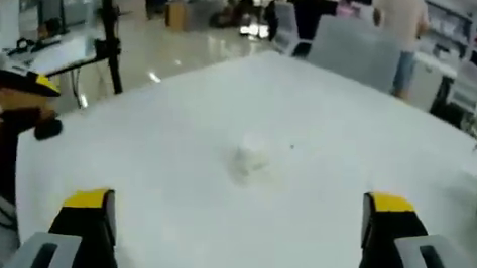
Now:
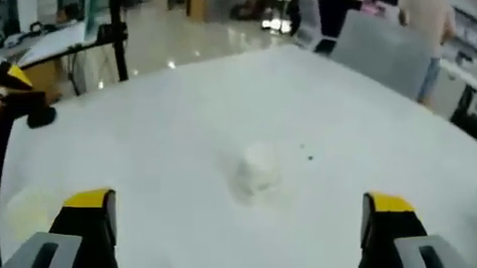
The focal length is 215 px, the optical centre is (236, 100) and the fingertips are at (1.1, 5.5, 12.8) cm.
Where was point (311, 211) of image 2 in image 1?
[302, 194]
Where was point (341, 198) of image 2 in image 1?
[331, 185]
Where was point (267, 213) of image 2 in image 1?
[263, 199]
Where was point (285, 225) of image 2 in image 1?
[280, 207]
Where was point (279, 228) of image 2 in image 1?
[275, 209]
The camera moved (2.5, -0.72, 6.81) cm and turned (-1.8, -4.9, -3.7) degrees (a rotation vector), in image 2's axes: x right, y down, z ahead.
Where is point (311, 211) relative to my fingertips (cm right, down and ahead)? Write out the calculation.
In image 1: (302, 194)
Lens distortion: too large to triangulate
Depth by eye ≈ 27.7 cm
Right of the camera ≈ 11.2 cm
Down from the camera ≈ 16.6 cm
Offset = (right, down, depth) − fingertips = (11.2, 16.6, 27.7) − (1.1, 5.5, 12.8) = (10.1, 11.1, 14.9) cm
Would the fingertips close on that exact spot? no
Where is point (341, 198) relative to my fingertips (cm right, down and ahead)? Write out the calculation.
In image 1: (331, 185)
Lens distortion: too large to triangulate
Depth by eye ≈ 29.4 cm
Right of the camera ≈ 17.2 cm
Down from the camera ≈ 16.2 cm
Offset = (right, down, depth) − fingertips = (17.2, 16.2, 29.4) − (1.1, 5.5, 12.8) = (16.1, 10.7, 16.6) cm
Would the fingertips close on that exact spot? no
